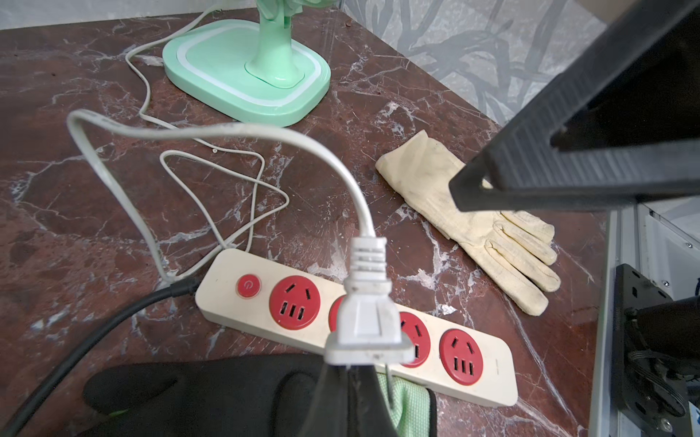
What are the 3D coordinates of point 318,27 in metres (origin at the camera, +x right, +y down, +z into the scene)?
(-0.060, -0.361, 0.498)

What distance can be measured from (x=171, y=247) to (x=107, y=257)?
0.04 metres

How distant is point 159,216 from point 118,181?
0.05 meters

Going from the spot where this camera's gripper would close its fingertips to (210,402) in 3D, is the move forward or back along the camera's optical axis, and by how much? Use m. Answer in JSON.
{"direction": "forward", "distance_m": 0.055}

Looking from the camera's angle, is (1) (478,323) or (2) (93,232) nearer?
(2) (93,232)

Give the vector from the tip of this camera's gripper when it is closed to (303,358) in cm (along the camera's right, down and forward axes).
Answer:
(-3.3, 4.6, 8.3)

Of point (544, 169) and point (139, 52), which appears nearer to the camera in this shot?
point (544, 169)

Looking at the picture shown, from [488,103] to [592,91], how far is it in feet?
1.84

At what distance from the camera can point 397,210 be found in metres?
0.30

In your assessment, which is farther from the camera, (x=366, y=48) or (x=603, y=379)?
(x=366, y=48)

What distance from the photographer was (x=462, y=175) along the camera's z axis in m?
0.09

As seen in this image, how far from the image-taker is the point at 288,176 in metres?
0.28

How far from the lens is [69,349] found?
15.8cm

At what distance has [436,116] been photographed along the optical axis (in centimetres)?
43.8

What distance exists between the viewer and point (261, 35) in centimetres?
30.1

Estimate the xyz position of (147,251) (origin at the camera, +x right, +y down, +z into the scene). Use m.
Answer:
(-0.163, 0.026, 0.200)

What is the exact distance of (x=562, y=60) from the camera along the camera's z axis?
0.43 metres

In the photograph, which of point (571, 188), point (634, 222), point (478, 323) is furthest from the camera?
point (634, 222)

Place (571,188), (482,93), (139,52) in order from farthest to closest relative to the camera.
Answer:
(482,93), (139,52), (571,188)

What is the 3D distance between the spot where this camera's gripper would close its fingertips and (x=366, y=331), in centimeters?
3.0

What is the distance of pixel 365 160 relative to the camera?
0.33 metres

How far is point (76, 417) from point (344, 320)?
19.0cm

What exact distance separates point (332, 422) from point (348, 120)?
35.4 cm

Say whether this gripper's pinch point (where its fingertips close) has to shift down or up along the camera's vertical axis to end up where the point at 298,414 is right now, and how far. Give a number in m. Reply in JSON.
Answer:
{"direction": "down", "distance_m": 0.067}

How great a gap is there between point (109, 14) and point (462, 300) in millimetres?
593

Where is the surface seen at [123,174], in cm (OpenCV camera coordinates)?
(-21.0, -3.8, 22.9)

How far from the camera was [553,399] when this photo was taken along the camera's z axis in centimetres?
22.4
